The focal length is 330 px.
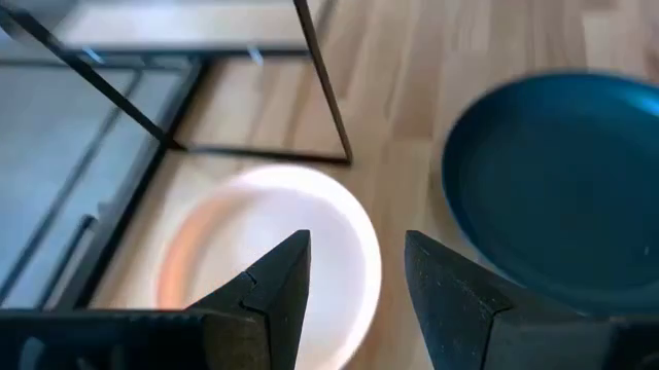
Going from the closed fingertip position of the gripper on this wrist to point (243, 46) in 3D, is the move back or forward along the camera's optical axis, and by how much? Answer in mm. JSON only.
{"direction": "forward", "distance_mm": 85}

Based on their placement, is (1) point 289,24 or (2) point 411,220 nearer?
(1) point 289,24

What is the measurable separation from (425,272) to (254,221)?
0.24m

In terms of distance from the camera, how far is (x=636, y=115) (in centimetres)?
26.4

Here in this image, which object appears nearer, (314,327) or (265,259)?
(265,259)

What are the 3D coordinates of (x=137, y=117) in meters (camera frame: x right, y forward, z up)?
(-0.186, 0.317, 0.067)

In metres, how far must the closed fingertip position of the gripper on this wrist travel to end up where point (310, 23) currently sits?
0.13

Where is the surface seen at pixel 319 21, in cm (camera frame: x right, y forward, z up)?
(-1.5, 42.6, 21.4)

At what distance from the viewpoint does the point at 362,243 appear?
0.877 feet

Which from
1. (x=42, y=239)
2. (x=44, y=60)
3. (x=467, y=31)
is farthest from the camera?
(x=44, y=60)

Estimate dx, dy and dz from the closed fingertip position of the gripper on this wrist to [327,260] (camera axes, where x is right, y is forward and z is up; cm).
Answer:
(-1.3, 16.8, -4.2)

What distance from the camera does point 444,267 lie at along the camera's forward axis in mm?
78

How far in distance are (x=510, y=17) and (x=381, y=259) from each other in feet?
1.00

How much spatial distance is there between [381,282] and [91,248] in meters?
0.27

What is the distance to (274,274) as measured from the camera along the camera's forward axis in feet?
0.24

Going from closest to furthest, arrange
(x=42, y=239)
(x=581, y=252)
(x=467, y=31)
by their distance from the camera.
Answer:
(x=581, y=252) < (x=467, y=31) < (x=42, y=239)

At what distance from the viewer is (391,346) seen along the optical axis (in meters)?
0.24

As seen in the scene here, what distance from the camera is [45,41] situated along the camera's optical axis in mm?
234

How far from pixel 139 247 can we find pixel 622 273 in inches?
15.40

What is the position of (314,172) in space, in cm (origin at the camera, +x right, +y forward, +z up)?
(-1.5, 29.8, 1.4)

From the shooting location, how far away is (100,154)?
1661mm

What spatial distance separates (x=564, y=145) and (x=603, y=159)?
29mm

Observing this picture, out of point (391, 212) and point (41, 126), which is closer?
point (391, 212)

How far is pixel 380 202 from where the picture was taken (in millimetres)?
292

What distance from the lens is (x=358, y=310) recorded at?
0.25 m

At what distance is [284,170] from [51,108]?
232.6 centimetres

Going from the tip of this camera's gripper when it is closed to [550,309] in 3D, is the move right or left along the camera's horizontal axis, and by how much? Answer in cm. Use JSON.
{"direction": "right", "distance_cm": 2.9}
